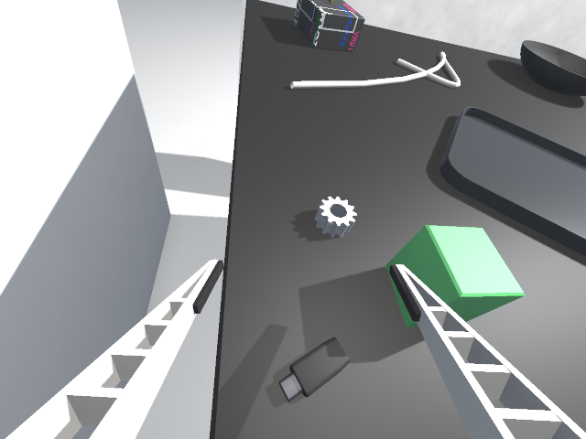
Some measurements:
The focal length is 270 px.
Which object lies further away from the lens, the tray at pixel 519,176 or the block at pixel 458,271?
The tray
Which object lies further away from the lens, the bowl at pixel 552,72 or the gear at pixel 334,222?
The bowl
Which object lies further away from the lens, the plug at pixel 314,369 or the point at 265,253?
The point at 265,253
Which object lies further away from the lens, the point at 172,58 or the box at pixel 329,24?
The point at 172,58
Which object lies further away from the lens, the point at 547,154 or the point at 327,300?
The point at 547,154
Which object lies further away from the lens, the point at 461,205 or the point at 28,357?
The point at 28,357
